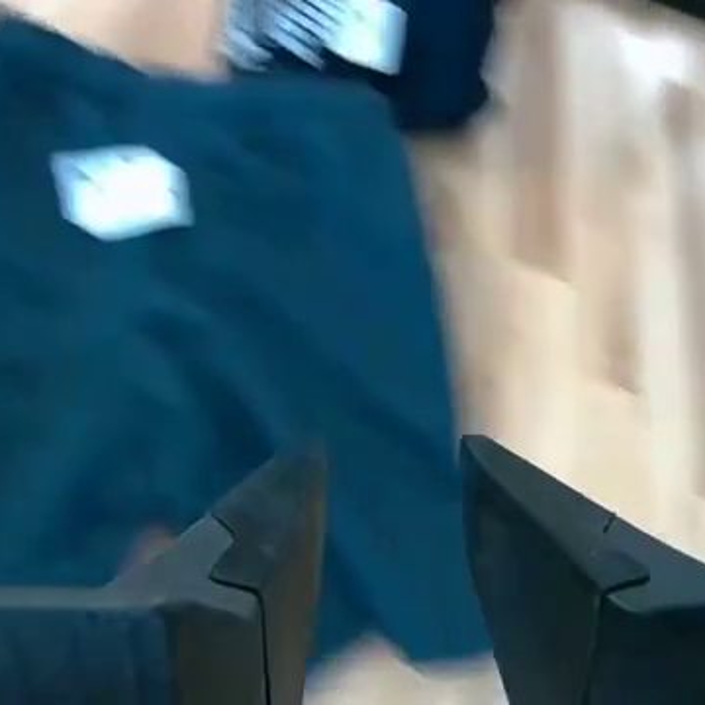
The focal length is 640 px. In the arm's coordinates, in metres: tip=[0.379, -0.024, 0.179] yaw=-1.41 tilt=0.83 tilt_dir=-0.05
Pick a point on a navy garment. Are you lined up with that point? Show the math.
Navy garment: pixel (20, 384)
Where the gripper would land if lowered straight down: (269, 586)
Gap right in the picture: about -0.116 m
Gap up in the picture: about 0.081 m
Picture right, in the arm's axes = (cos(yaw), sin(yaw)) = (cos(-1.41), sin(-1.41)) = (0.160, -0.987)
Picture up, in the arm's axes = (-sin(yaw), cos(yaw)) = (0.987, 0.160)
Move = gap right * picture right + gap up * picture up = -0.116 * (0.160, -0.987) + 0.081 * (0.987, 0.160) = (0.061, 0.127) m
Goal = tip + move = (0.379, -0.024) + (0.061, 0.127) = (0.440, 0.103) m
Length of the move = sqrt(0.061^2 + 0.127^2) = 0.141 m
Lined up (within 0.02 m)? 0.141 >= 0.02, so no
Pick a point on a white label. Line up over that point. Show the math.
White label: pixel (122, 185)
Where the gripper would land if lowered straight down: (269, 586)
Gap right in the picture: about -0.088 m
Gap up in the picture: about 0.190 m
Picture right, in the arm's axes = (cos(yaw), sin(yaw)) = (cos(-1.41), sin(-1.41)) = (0.160, -0.987)
Picture up, in the arm's axes = (-sin(yaw), cos(yaw)) = (0.987, 0.160)
Move = gap right * picture right + gap up * picture up = -0.088 * (0.160, -0.987) + 0.190 * (0.987, 0.160) = (0.173, 0.117) m
Goal = tip + move = (0.379, -0.024) + (0.173, 0.117) = (0.552, 0.093) m
Length of the move = sqrt(0.173^2 + 0.117^2) = 0.209 m
Lined up before the move (within 0.02 m)? 0.209 >= 0.02, so no
